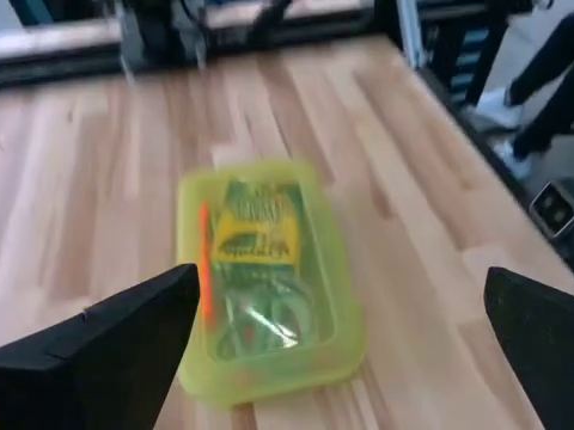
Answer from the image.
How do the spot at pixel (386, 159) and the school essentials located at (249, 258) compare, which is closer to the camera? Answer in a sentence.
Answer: Between the spot at pixel (386, 159) and the school essentials located at (249, 258), the one closer to the camera is the school essentials located at (249, 258).
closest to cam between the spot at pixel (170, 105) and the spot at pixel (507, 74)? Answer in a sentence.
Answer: In the comparison between the spot at pixel (170, 105) and the spot at pixel (507, 74), the closer to the camera is the spot at pixel (170, 105).
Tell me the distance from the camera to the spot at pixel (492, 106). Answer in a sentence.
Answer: The distance between the lens and the spot at pixel (492, 106) is 1771 millimeters.
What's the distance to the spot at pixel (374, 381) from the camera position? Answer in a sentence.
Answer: The distance from the camera to the spot at pixel (374, 381) is 306 millimeters.
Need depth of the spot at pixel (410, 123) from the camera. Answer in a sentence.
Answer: Looking through the camera, the spot at pixel (410, 123) is about 502 millimeters away.
